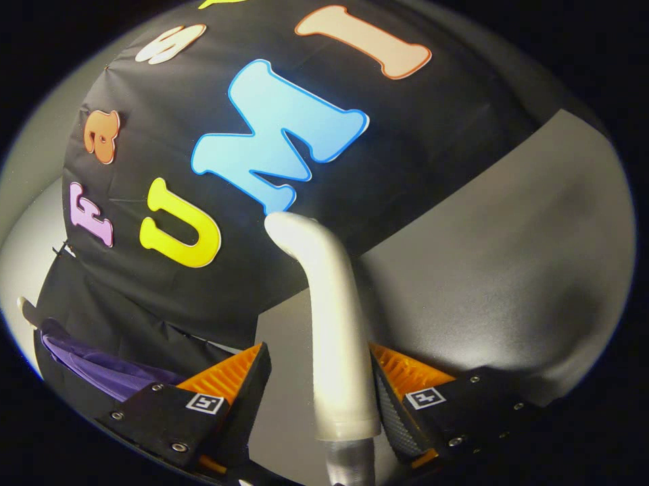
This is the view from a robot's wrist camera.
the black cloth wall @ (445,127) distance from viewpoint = 14.7 inches.
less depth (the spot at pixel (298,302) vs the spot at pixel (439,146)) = The spot at pixel (298,302).
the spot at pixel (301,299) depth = 11.0 inches.
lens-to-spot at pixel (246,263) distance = 25.0 inches.
